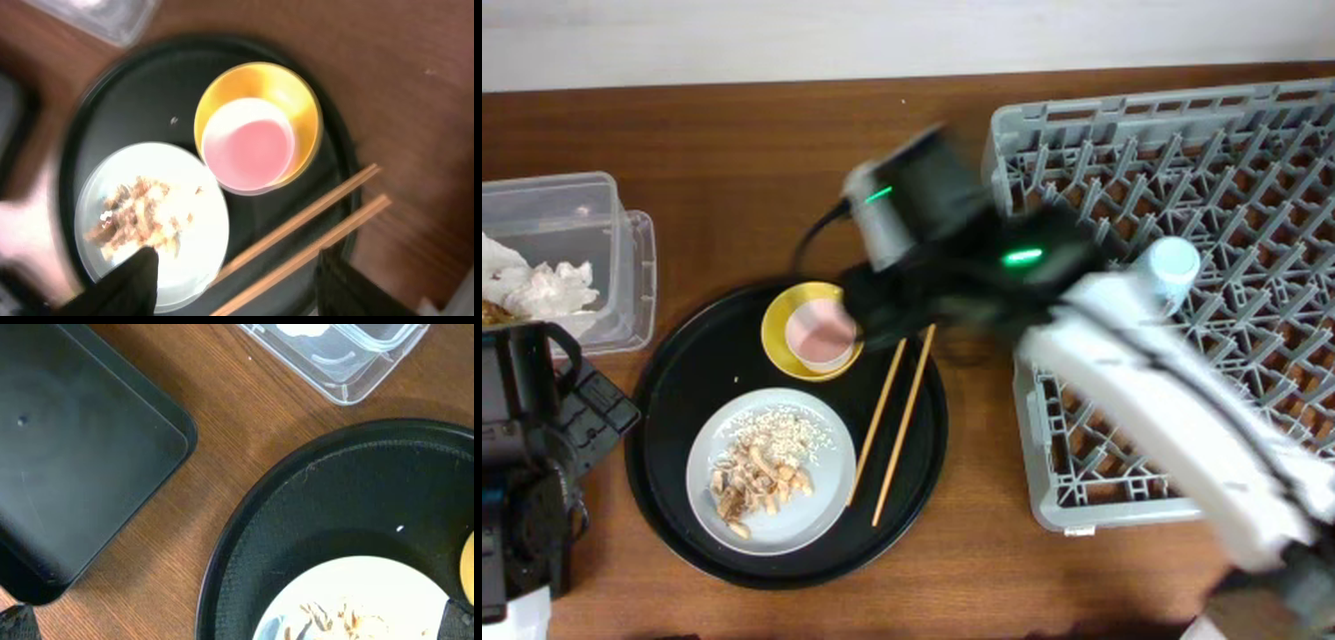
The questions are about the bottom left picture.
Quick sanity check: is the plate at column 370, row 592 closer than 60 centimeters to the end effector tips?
Yes
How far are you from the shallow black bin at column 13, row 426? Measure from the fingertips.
Something like 32.9 centimeters.
